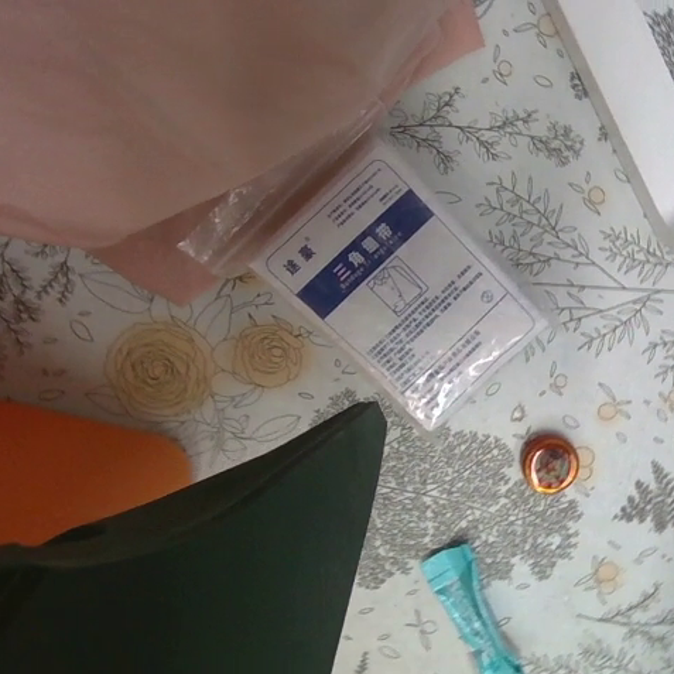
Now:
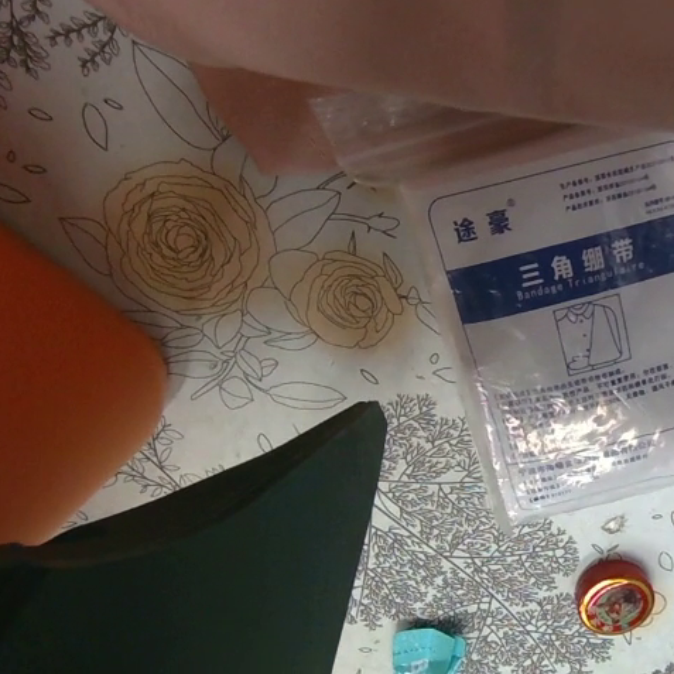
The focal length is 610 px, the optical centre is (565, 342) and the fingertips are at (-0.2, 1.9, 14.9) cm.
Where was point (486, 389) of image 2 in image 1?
[360, 352]
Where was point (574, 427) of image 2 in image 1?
[424, 346]
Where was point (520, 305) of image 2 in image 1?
[346, 291]
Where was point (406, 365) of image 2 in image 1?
[323, 376]
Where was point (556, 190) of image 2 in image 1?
[327, 219]
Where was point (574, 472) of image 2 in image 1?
[443, 376]
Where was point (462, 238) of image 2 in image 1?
[293, 271]
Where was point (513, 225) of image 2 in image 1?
[315, 250]
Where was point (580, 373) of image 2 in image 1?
[404, 312]
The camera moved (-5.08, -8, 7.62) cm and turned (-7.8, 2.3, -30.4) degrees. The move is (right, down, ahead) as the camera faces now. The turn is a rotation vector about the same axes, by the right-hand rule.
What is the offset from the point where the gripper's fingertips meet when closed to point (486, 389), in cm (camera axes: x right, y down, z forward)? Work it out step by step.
Match in image 1: (360, 352)
Lens distortion: small
Corrected for the turn = (360, 352) rotated by (7.8, -2.3, 30.4) degrees = (375, 156)
Parallax in y = 156 - 389 = -233 px
Pixels from centre = 156 - 342 = -186 px
Depth = (focal length · move down - pixels from centre · move ahead) / parallax = (610 · (-8) - (-186) · 7.62) / (-233) = (-4880 - (-1417.32)) / (-233) = -3462.68 / (-233) = 14.9 cm
Right of the camera = (x - centre x) · depth / focal length = (486 - 565) · 14.9 / 610 = -1.9 cm
Down from the camera = (y - centre y) · depth / focal length = (389 - 342) · 14.9 / 610 = 1.1 cm
Offset = (right, down, depth) - fingertips = (-1.9, 1.1, 14.9) - (-0.2, 1.9, 14.9) = (-1.7, -0.8, 0.0) cm
Between the fingers? yes
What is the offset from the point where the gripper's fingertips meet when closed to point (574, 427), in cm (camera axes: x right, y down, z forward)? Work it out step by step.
Match in image 1: (424, 346)
Lens distortion: small
Corrected for the turn = (424, 346) rotated by (7.8, -2.3, 30.4) degrees = (436, 185)
Parallax in y = 185 - 427 = -242 px
Pixels from centre = 185 - 342 = -157 px
Depth = (focal length · move down - pixels from centre · move ahead) / parallax = (610 · (-8) - (-157) · 7.62) / (-242) = (-4880 - (-1196.34)) / (-242) = -3683.66 / (-242) = 15.2 cm
Right of the camera = (x - centre x) · depth / focal length = (574 - 565) · 15.2 / 610 = 0.2 cm
Down from the camera = (y - centre y) · depth / focal length = (427 - 342) · 15.2 / 610 = 2.1 cm
Offset = (right, down, depth) - fingertips = (0.2, 2.1, 15.2) - (-0.2, 1.9, 14.9) = (0.4, 0.2, 0.3) cm
Between the fingers? yes
